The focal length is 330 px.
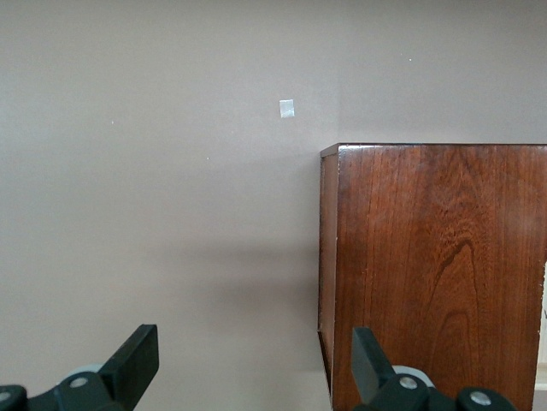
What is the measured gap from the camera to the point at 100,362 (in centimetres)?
64.6

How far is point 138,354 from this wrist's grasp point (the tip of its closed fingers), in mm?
56

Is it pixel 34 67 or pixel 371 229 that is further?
pixel 34 67

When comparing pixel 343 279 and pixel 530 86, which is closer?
pixel 343 279

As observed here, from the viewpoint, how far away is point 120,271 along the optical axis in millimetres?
626

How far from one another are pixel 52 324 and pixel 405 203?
0.68 m

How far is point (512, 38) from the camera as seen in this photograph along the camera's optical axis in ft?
1.85

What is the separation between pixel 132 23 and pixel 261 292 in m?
0.53

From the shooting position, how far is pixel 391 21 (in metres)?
0.57

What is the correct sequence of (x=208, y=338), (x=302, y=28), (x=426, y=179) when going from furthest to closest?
1. (x=208, y=338)
2. (x=302, y=28)
3. (x=426, y=179)

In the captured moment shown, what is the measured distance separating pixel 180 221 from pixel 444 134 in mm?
500

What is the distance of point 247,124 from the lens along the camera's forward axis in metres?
0.59

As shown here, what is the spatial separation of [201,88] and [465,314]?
20.98 inches

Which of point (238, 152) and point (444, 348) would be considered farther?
point (238, 152)

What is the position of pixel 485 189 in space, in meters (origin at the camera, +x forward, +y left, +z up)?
(0.388, -0.246, 0.023)

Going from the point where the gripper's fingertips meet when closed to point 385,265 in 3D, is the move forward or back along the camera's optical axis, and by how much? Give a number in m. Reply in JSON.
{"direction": "forward", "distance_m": 0.236}

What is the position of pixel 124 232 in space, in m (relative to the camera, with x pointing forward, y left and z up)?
(0.617, 0.284, -0.043)

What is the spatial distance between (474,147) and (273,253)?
36.6cm

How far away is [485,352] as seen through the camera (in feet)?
1.35

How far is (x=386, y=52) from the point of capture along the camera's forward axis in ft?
1.88

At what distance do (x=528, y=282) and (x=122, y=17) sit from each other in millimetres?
735

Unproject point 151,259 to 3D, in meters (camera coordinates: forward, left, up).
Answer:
(0.622, 0.234, -0.095)

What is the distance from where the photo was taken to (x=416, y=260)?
1.309 ft

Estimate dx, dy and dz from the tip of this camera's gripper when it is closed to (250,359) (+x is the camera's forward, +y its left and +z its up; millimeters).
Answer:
(476, 39, -228)

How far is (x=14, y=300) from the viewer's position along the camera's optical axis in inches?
25.06

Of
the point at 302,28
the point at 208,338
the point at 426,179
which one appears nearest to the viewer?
the point at 426,179

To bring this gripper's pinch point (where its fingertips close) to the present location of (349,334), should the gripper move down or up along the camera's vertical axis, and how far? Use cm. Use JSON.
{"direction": "down", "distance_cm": 9.3}
